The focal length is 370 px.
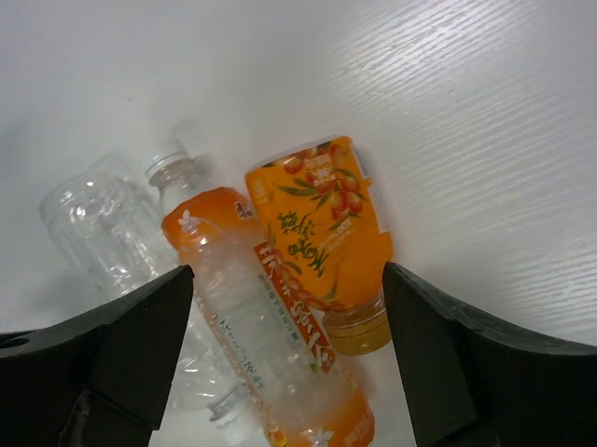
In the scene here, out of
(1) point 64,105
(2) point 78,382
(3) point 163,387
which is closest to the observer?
(2) point 78,382

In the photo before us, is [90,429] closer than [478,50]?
Yes

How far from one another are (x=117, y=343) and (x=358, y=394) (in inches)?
6.55

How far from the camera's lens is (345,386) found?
21.0 centimetres

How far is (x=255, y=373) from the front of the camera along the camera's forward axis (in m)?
0.202

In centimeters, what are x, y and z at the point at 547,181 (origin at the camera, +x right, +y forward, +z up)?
(12.9, 19.1, 2.4)

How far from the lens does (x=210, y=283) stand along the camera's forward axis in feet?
0.668

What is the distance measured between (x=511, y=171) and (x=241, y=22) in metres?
0.188

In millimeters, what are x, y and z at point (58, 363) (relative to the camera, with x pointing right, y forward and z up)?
(-46, 69, -26)

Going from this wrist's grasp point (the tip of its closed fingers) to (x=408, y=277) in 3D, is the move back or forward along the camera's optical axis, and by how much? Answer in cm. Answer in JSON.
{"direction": "back", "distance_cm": 2.3}

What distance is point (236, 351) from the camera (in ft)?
0.673

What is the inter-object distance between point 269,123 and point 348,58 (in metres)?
0.063

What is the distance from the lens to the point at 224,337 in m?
0.208

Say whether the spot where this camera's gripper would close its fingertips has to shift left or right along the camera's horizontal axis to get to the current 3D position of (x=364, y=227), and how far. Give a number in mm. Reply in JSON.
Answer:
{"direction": "right", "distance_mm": 38}

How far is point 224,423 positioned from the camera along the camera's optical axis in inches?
9.31

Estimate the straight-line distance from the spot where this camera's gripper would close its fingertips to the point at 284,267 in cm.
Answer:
4.6

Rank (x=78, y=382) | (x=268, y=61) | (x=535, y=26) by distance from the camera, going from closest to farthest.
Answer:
(x=78, y=382) < (x=535, y=26) < (x=268, y=61)

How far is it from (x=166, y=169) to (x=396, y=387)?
0.202 m

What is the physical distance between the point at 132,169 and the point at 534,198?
0.899ft

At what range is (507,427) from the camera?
64 mm

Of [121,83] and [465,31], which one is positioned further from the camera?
[121,83]

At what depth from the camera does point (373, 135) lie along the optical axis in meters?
0.219

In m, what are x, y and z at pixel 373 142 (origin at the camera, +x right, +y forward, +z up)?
(0.044, 0.220, 0.050)

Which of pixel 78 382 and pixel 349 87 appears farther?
pixel 349 87

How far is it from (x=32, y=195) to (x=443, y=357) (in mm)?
380

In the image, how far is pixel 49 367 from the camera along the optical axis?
67mm

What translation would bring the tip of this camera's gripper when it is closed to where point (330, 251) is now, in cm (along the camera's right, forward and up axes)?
(2.0, 3.6, 0.6)
